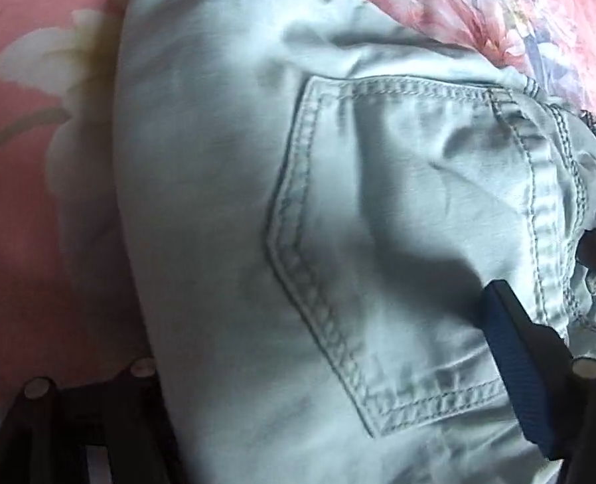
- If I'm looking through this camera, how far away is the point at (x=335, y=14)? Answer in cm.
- Approximately 12.3cm
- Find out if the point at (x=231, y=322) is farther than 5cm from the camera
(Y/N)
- Y
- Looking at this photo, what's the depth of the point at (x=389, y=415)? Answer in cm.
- Approximately 9.9cm
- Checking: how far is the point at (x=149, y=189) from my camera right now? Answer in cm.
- Approximately 9.1cm
